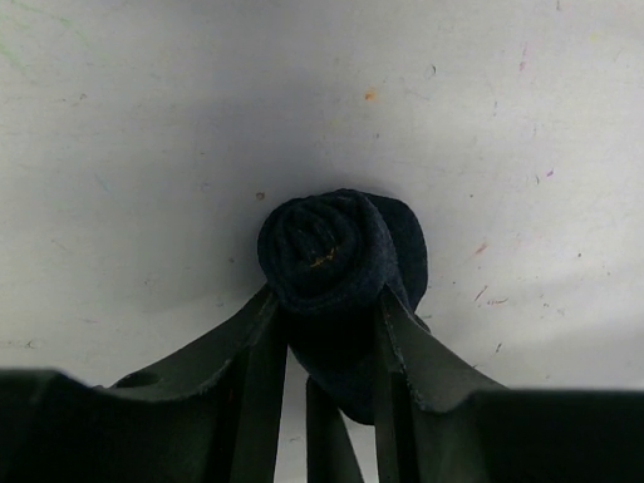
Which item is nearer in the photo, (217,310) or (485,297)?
(217,310)

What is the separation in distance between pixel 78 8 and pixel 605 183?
215 millimetres

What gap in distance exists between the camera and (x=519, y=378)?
28.8 centimetres

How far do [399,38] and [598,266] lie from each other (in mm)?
188

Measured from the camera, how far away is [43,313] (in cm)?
13.8

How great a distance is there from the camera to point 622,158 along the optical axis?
0.211 metres

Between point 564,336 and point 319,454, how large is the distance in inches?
7.48

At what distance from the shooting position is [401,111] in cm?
14.9

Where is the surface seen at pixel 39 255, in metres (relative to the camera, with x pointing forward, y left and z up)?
(0.129, 0.072, -0.003)

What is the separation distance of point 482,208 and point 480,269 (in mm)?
33

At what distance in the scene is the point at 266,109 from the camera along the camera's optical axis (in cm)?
13.2

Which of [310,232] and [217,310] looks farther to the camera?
[217,310]

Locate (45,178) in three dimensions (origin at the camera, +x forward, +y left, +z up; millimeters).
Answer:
(119, 65, 15)

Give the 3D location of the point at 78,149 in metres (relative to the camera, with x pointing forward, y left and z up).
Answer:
(0.118, 0.057, 0.022)

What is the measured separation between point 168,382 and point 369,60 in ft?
0.332

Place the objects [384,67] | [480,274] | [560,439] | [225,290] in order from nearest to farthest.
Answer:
[560,439] < [384,67] < [225,290] < [480,274]

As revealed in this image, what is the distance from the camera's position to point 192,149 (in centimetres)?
13.0

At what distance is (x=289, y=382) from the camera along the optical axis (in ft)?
0.651

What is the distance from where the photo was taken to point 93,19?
0.105m

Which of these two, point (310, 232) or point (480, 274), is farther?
point (480, 274)

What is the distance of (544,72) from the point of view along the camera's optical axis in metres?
0.164

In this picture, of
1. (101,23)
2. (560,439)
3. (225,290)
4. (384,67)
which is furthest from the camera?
(225,290)

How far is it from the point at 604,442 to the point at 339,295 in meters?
0.103
